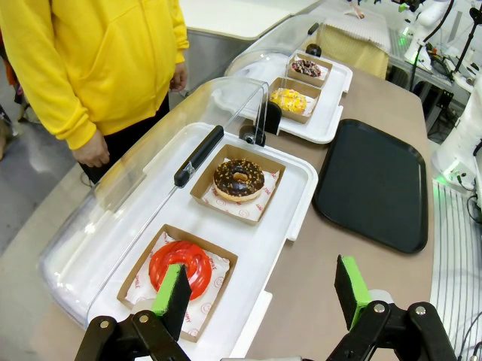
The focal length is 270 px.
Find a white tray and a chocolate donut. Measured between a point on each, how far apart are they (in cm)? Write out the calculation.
White tray: at (257, 244), depth ≈ 44.6 cm
Chocolate donut: at (238, 177), depth ≈ 49.9 cm
Difference across the image ≈ 11.8 cm
Depth difference = 49.9 − 44.6 = 5.3 cm
Total distance = √(difference across the image² + depth difference²) = √(11.8² + 5.3²) = 12.9 cm
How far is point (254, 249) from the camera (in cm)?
44.0
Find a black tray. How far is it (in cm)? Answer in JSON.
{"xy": [370, 191], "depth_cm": 54.0}
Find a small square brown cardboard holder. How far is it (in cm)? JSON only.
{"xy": [179, 235], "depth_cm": 41.6}
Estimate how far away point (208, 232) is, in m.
0.453
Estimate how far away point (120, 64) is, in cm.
47.6
